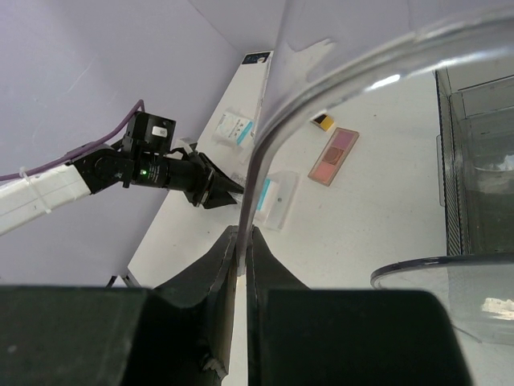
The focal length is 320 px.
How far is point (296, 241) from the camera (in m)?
0.53
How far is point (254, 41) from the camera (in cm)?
83.7
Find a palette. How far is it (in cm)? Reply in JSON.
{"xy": [343, 140], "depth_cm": 54.5}
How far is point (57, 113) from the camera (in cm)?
69.6
